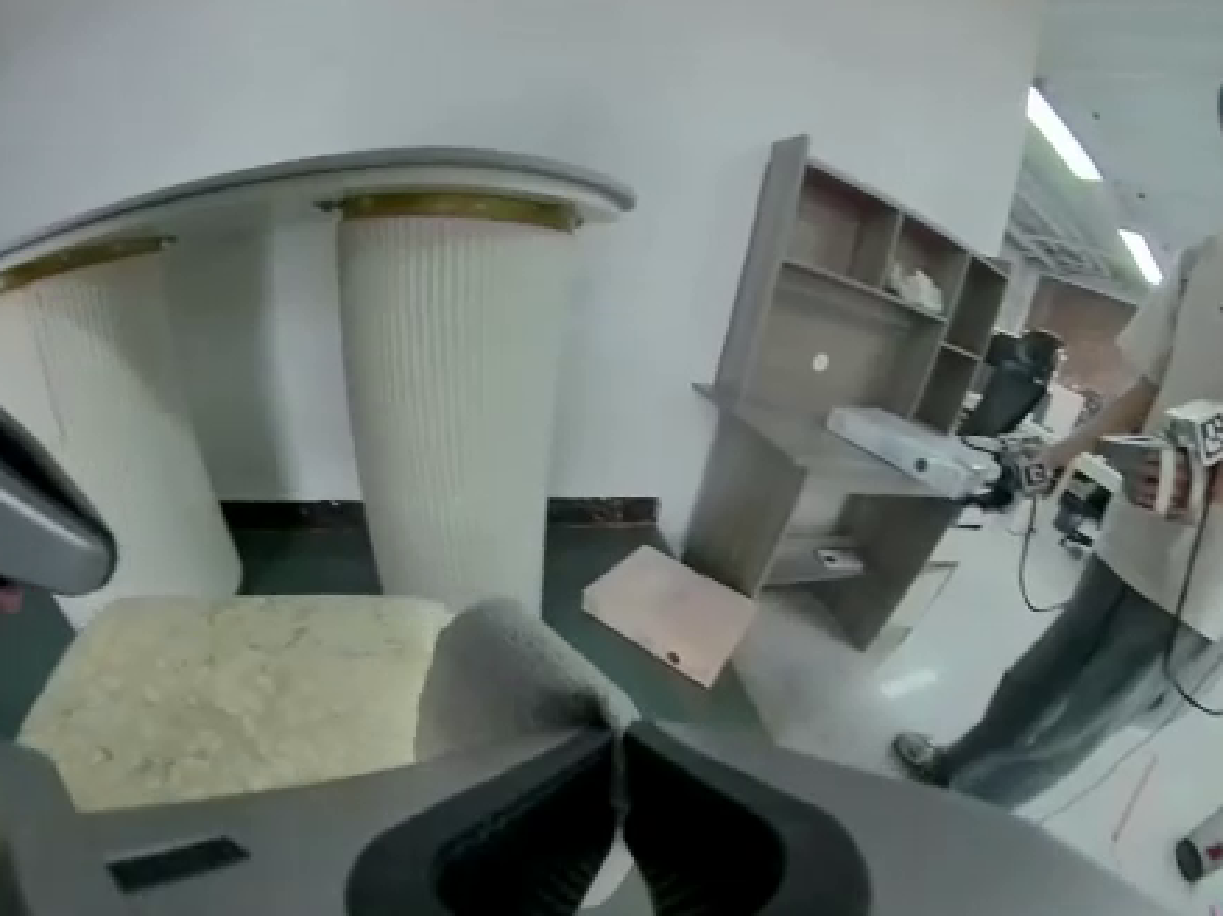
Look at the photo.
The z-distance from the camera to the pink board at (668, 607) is 36.5in.
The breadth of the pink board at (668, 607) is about 13.3in.
